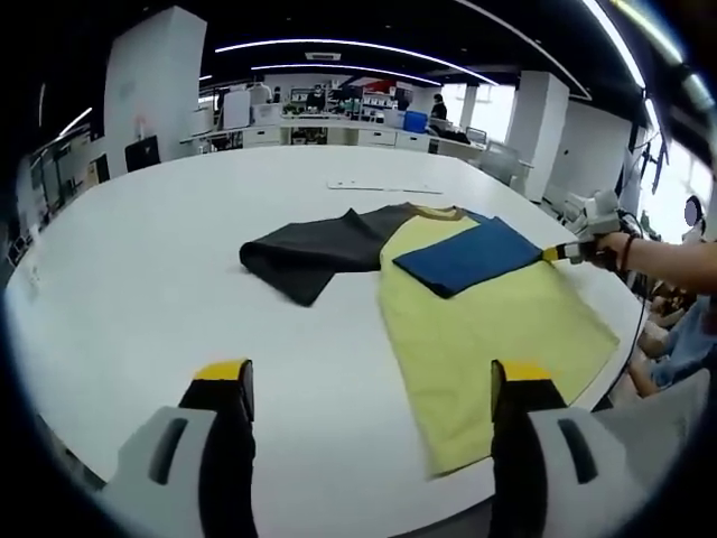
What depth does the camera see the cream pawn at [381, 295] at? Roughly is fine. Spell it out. No cream pawn in view
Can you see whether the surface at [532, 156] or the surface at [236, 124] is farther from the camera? The surface at [532, 156]
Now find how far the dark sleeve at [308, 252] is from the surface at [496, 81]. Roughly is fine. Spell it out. Six thousand seven hundred twenty-four millimetres
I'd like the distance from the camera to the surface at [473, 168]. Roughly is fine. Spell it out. Nine hundred eighty-one millimetres
